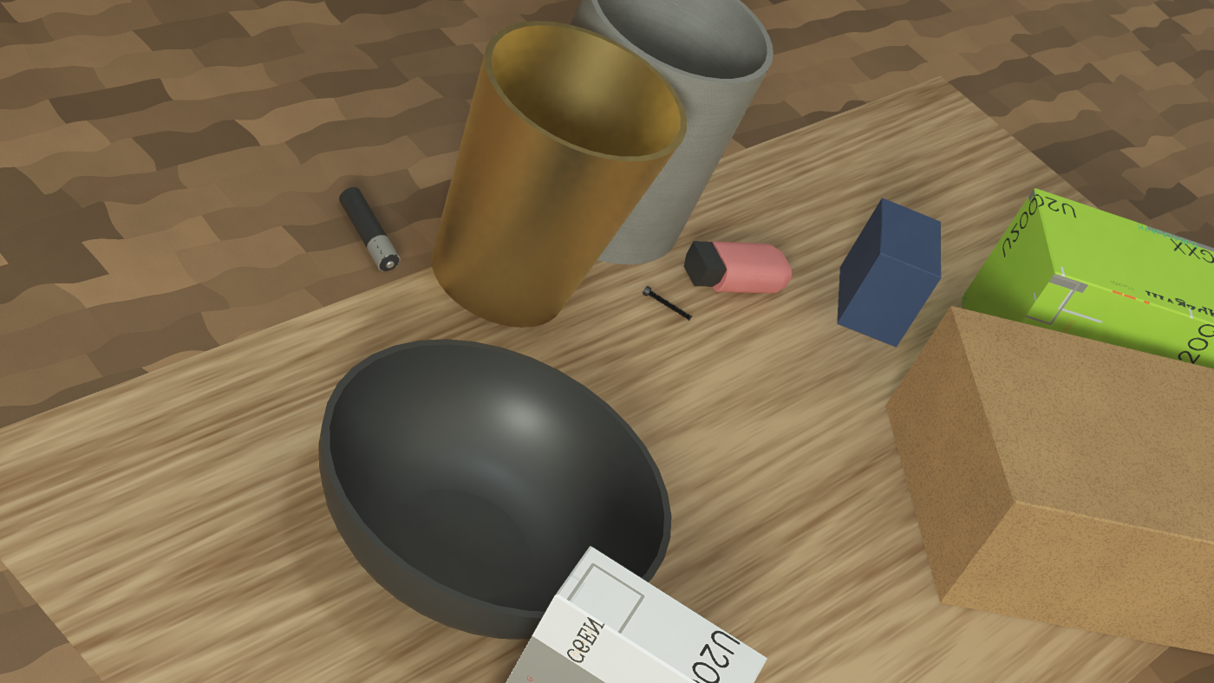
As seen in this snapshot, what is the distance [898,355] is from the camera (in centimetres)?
103.7

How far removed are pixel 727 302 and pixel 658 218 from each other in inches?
2.21

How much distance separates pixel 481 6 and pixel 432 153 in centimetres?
14.0

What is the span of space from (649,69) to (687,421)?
154 mm

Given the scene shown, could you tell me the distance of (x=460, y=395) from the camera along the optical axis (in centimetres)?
86.0

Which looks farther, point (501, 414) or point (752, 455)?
point (752, 455)

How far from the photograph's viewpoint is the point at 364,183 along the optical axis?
38.46 inches

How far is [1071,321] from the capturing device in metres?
1.017

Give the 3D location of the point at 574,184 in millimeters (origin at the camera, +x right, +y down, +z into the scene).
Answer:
(-13, -64, 876)

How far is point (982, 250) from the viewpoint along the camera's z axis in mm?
1135

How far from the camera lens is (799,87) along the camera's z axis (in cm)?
118.5

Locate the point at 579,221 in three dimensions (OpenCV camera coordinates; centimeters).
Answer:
(-1.1, -5.0, 89.4)

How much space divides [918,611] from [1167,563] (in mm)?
109

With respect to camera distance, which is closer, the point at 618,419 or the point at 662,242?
the point at 618,419

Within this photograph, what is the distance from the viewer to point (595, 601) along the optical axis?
71.3cm

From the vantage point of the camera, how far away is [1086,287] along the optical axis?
3.291ft

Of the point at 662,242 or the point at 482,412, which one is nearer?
the point at 482,412
